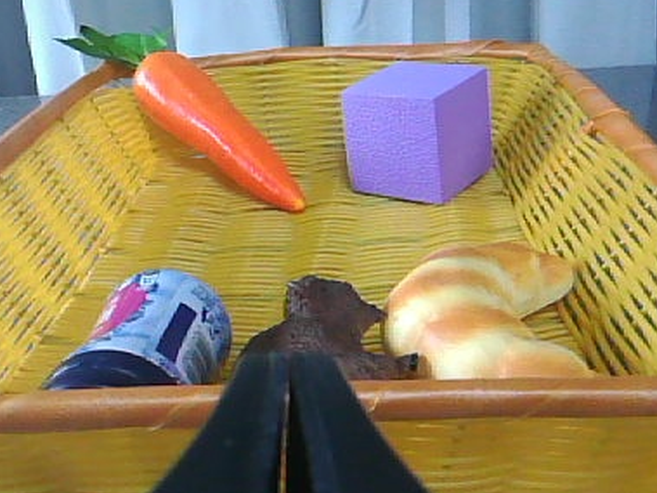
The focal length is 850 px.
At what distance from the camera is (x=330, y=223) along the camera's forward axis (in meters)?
0.449

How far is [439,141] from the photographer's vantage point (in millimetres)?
442

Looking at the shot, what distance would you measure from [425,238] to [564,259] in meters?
0.086

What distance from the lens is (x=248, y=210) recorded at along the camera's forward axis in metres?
0.473

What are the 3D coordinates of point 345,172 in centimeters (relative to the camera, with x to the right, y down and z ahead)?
(1.0, -4.5, 51.4)

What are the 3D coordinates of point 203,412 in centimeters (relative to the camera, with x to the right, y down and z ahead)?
(-2.8, 3.7, 19.2)

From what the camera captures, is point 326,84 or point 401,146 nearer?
point 401,146

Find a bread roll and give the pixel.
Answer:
[481, 309]

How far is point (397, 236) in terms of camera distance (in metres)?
0.432

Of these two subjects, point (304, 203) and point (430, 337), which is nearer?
point (430, 337)

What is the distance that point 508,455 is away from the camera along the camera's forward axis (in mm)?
214

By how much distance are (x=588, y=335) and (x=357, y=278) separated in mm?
111

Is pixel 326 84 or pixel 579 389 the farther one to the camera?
pixel 326 84

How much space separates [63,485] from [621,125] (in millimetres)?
274

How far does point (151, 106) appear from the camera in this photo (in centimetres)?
50.6

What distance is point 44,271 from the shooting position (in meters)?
0.374

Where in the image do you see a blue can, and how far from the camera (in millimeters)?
[148,335], 262 millimeters

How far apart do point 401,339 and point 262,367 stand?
0.186 m

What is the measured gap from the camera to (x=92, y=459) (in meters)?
0.209
